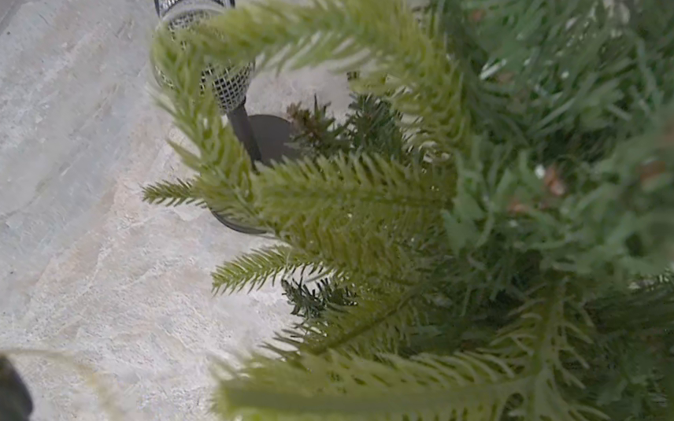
Estimate the distance between the camera and point <63, 127>. ~58.9 cm
Estimate depth: point <156, 245>. ~52.3 cm
What's the depth to point <105, 144>? ~57.7 cm
For this image, determine the depth of point <36, 196>. ~55.7 cm
Compute the norm of the vector from point <114, 138> to point <46, 30>. ~16.9 cm
Point <36, 196> and point <63, 127>: distance? ~7.7 cm
How far apart, point to point, are point <105, 144> and point <156, 245>? ~12.9 cm
Are the camera and point <46, 30> less than 30 cm apart? Reply YES or NO. NO
